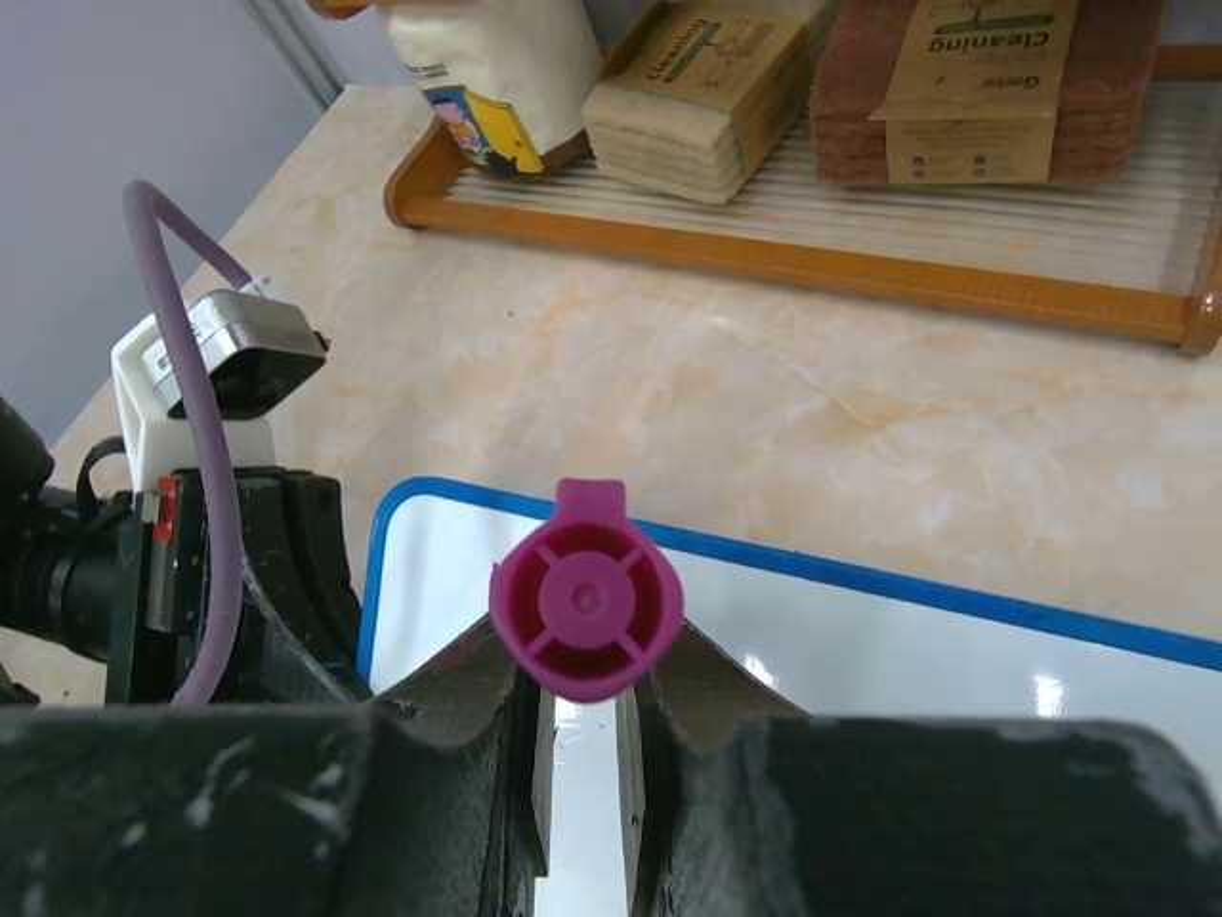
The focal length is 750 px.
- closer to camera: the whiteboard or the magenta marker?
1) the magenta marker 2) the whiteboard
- 1
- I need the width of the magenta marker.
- 1.7 cm
